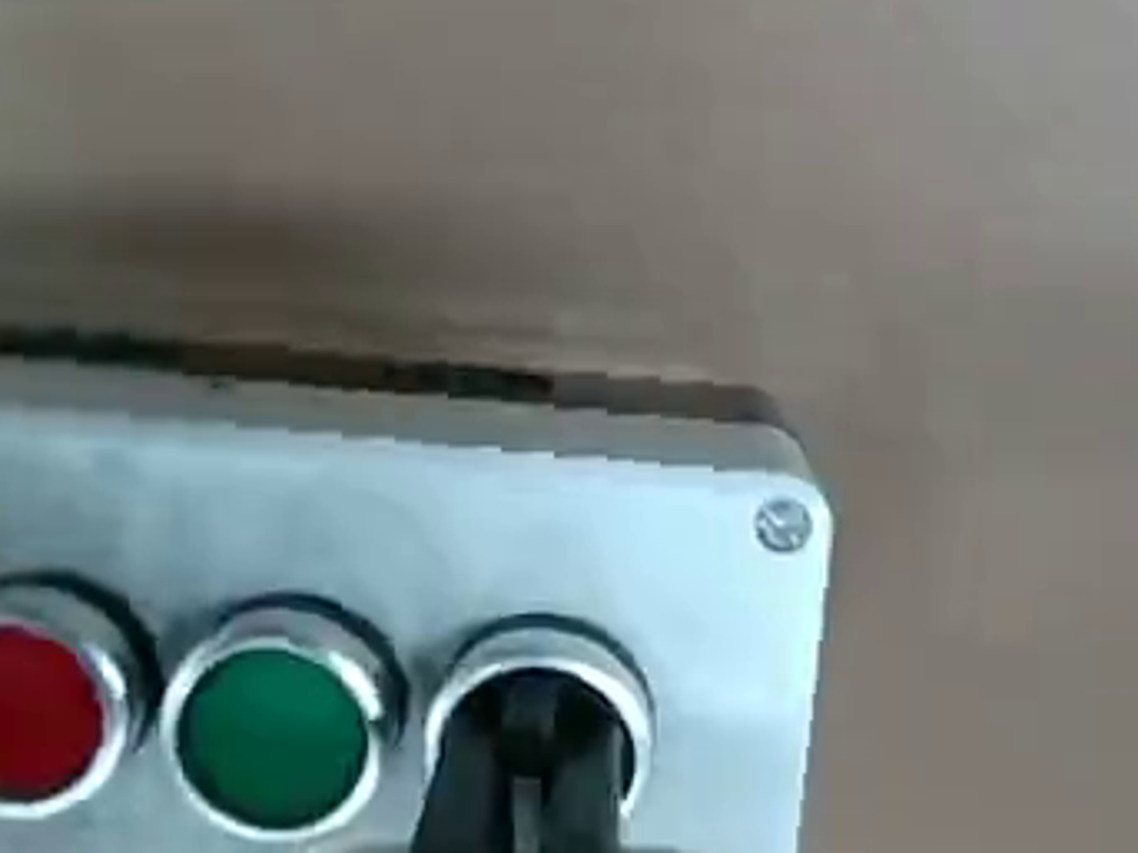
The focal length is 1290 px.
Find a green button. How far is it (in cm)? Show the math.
Position in the image: (270, 738)
Endpoints: (206, 672), (337, 804)
Apparent size = sqrt((337 - 206)^2 + (804 - 672)^2) = 186 px
Actual size: about 2.3 cm
Distance from the camera = focal length * actual size / apparent size = 1290 * 2.3 / 186 = 16.0 cm
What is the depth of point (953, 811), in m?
0.240
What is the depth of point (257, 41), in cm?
22.3
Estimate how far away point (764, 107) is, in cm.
22.3
